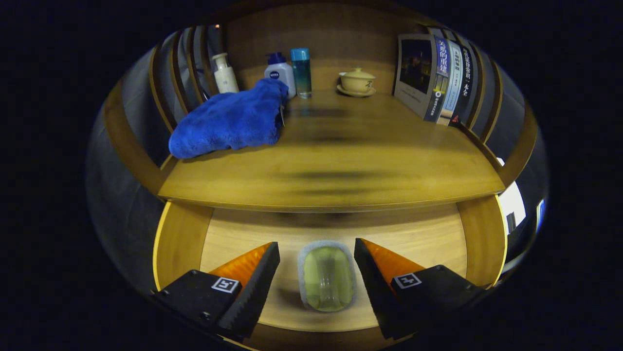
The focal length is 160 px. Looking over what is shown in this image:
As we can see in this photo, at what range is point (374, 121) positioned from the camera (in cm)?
22.7

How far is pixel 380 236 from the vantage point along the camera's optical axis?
22.2 cm

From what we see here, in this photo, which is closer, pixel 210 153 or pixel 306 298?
pixel 306 298

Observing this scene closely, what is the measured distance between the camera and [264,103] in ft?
0.53

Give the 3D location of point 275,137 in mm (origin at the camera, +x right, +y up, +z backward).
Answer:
(-50, 63, -185)

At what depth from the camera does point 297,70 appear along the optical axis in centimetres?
24.7

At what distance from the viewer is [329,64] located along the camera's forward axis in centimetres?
28.7

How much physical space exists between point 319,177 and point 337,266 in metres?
0.13

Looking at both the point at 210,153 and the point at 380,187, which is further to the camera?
the point at 210,153

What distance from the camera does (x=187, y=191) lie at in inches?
5.90

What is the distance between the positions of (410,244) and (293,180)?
21.6cm

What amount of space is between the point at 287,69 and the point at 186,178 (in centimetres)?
29.2

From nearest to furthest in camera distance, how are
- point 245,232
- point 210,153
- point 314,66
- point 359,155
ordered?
point 359,155
point 210,153
point 245,232
point 314,66

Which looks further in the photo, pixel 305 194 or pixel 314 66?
pixel 314 66

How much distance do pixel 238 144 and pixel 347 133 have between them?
0.460 ft

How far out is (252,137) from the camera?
0.532 feet

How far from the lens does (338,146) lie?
0.18m

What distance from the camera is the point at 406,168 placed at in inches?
6.06

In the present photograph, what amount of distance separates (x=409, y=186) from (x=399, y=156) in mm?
50

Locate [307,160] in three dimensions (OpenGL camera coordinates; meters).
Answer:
(-0.009, 0.027, -0.170)

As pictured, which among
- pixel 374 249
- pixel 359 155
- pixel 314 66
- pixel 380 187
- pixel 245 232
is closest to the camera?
pixel 374 249

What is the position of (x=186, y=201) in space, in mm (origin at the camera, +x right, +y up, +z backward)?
(-159, -27, -146)

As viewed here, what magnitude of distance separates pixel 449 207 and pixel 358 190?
258 mm
